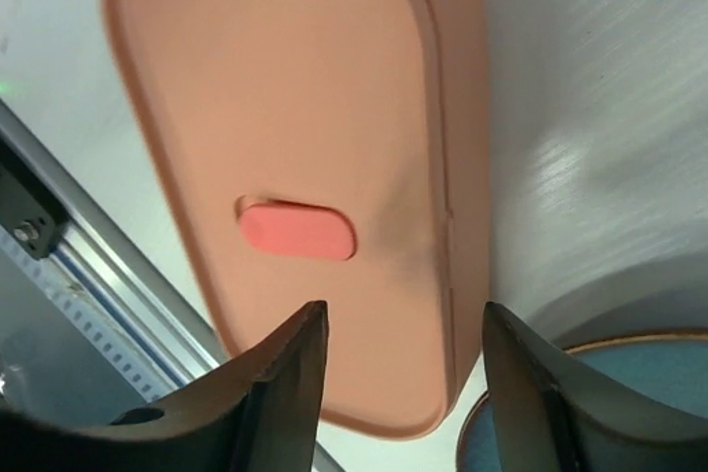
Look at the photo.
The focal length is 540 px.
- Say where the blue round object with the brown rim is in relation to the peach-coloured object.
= To the right of its lower end
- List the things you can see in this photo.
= There is a peach-coloured tray or box-like object with a small coral-pink rounded piece, part of a blue round object with a brown rim, a metal frame, and two dark gripper fingers.
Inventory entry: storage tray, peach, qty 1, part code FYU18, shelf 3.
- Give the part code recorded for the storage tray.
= The part code recorded for the storage tray is FYU18.
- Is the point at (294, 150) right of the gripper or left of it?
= left
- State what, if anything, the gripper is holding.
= The gripper isn't holding anything; its fingers are open.
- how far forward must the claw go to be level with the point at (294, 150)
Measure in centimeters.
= 4.1
